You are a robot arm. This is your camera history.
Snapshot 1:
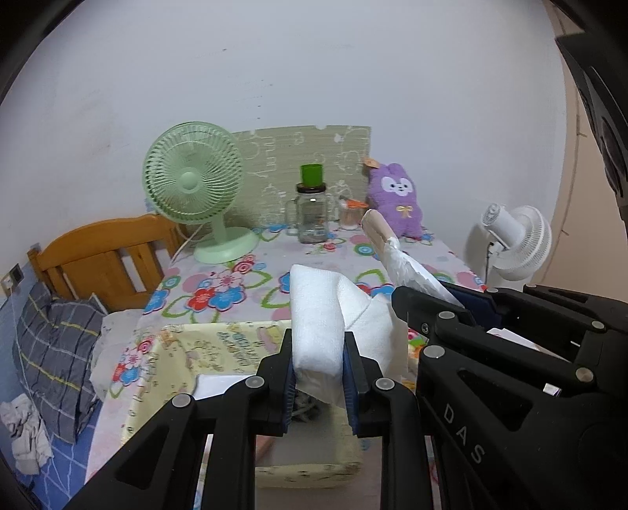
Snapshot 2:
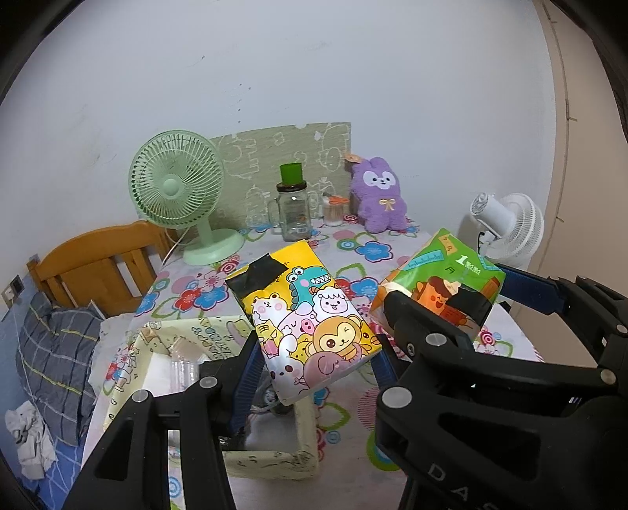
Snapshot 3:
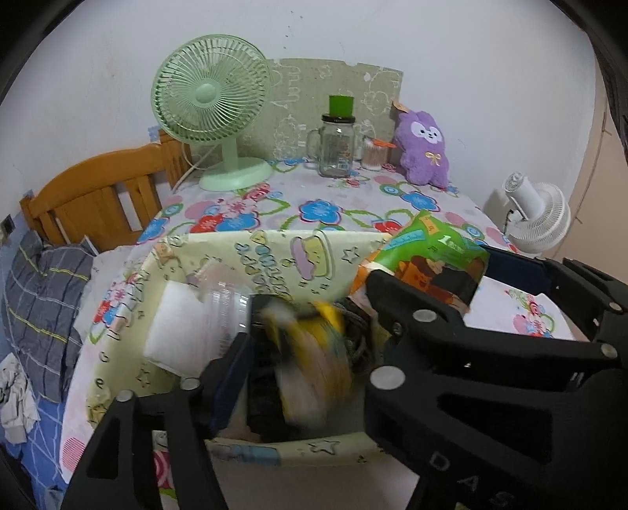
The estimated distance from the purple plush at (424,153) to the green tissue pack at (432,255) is 50.1cm.
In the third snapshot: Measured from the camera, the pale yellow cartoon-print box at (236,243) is 18.0cm away.
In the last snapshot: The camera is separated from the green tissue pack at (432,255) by 11.4cm.
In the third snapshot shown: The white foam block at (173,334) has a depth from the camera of 14.3cm.
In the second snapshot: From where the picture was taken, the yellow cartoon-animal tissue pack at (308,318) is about 10.6cm away.
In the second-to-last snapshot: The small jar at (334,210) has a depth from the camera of 62.9cm.
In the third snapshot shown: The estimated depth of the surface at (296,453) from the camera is 7.7cm.
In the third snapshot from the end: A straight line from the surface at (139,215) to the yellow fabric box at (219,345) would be 63.2cm long.
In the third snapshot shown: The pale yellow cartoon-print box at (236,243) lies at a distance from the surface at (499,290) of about 34.6cm.
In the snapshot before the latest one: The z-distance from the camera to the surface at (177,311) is 40.5cm.
